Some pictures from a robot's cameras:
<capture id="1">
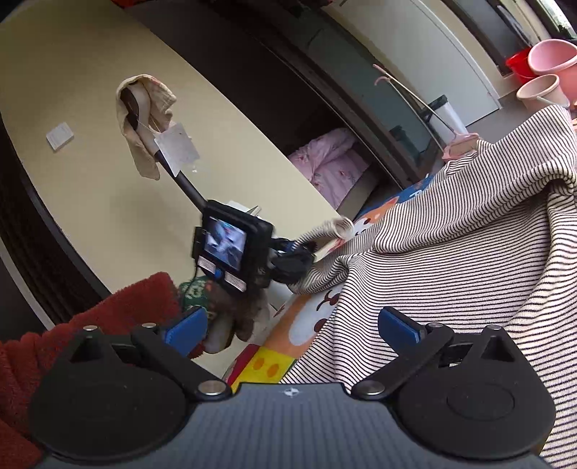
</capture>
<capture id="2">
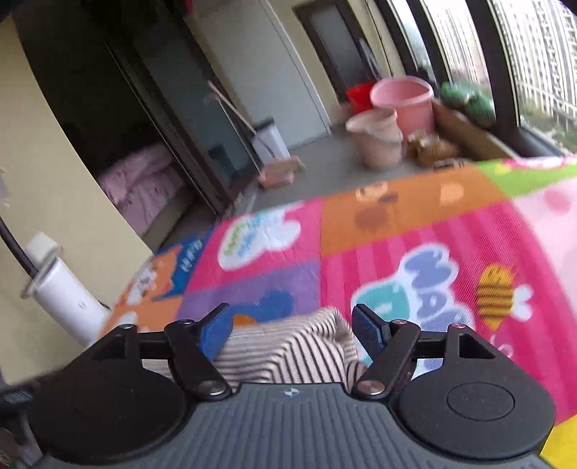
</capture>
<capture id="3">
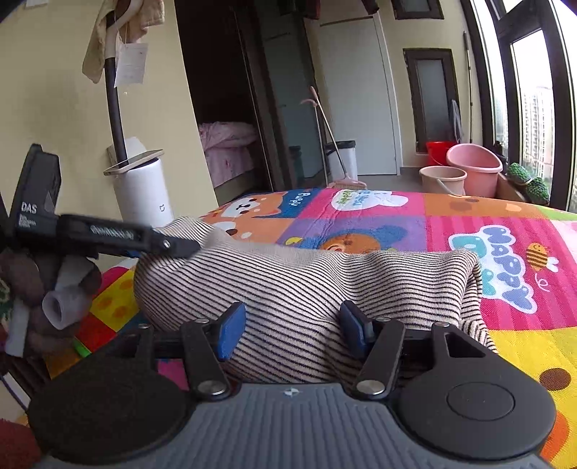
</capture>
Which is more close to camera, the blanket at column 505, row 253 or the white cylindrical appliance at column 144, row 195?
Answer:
Going with the blanket.
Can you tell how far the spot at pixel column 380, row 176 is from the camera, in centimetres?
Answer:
234 centimetres from the camera.
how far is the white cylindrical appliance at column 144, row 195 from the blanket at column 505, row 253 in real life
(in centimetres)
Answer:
Straight line: 63 centimetres.
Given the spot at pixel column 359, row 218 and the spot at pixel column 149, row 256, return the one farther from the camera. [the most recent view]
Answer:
Farther: the spot at pixel column 359, row 218
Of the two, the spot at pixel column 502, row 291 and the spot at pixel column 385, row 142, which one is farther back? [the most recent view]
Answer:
My answer is the spot at pixel column 385, row 142.
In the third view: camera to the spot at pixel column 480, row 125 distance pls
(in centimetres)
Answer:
Estimated at 172 centimetres.
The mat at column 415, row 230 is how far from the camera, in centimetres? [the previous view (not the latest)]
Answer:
The depth is 23 centimetres.
